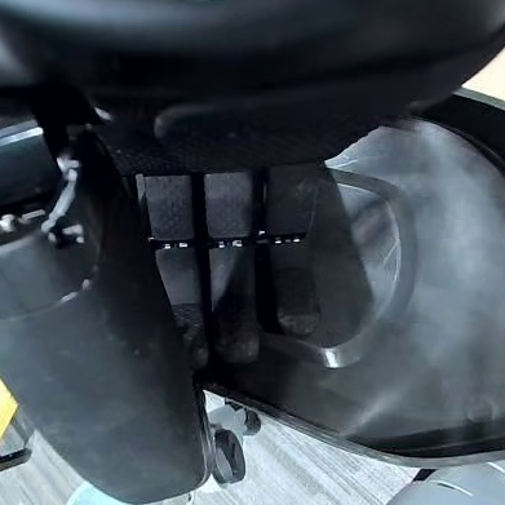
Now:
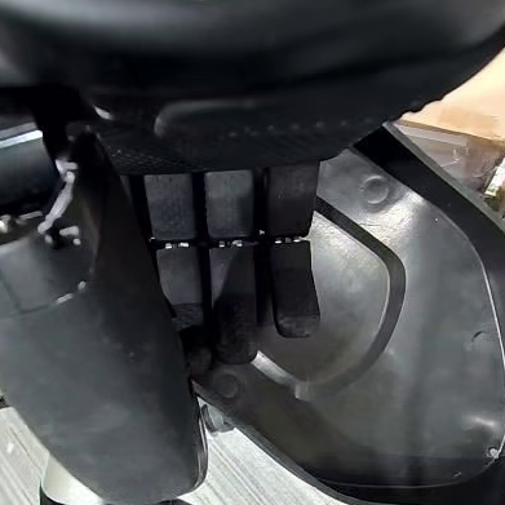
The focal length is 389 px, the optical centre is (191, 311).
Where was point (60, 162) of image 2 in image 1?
on the gripper
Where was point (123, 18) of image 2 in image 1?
on the gripper
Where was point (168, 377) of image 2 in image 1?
on the gripper
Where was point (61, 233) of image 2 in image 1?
on the gripper
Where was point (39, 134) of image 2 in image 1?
on the gripper
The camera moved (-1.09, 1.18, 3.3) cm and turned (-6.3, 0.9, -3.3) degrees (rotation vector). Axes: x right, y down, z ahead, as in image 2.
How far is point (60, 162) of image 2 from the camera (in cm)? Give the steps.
In image 1: it moves with the camera, so can't triangulate
Estimated depth ≈ 5.4 cm
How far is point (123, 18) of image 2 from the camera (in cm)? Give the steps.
In image 1: it moves with the camera, so can't triangulate
Estimated depth ≈ 4.9 cm
